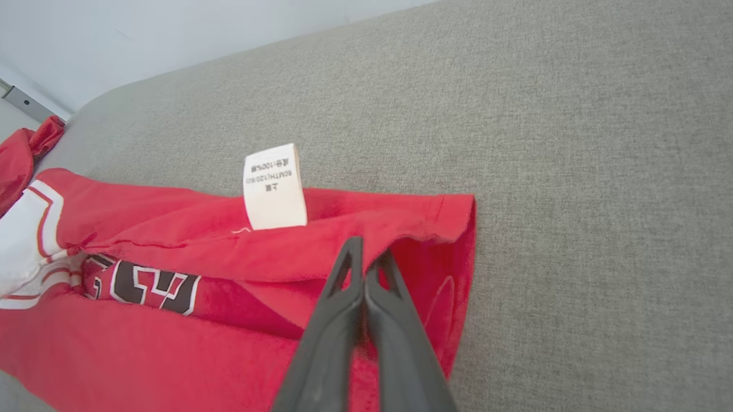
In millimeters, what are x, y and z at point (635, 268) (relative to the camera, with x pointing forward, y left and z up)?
(119, -99, -23)

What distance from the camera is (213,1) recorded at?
535 millimetres

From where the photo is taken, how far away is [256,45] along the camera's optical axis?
575 millimetres

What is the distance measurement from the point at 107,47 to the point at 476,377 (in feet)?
2.888

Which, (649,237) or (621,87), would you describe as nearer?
(649,237)

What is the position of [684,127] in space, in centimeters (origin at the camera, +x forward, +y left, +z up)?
(14.1, -13.6, 3.4)

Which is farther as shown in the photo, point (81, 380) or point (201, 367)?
point (81, 380)

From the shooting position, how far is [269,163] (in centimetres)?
13.3

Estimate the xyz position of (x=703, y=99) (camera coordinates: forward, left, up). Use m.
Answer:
(0.145, -0.149, 0.048)

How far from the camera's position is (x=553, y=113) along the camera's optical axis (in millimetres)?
171

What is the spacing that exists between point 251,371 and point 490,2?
0.293 m

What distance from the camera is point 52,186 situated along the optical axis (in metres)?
0.312

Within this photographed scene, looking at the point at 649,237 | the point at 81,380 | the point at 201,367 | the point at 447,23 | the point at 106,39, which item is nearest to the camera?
the point at 649,237

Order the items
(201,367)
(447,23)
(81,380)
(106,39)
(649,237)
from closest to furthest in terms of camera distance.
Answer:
(649,237) < (201,367) < (81,380) < (447,23) < (106,39)

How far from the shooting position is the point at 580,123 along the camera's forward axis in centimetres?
16.2

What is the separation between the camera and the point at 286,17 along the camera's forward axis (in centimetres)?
51.9

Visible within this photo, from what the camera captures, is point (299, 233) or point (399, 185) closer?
point (299, 233)

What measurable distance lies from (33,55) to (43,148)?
1.678 ft

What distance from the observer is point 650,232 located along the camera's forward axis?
0.124 meters

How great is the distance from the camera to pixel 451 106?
20.2 cm

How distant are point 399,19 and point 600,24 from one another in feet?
0.532

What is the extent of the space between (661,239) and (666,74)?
9.1 centimetres

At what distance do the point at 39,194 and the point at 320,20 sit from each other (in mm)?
397
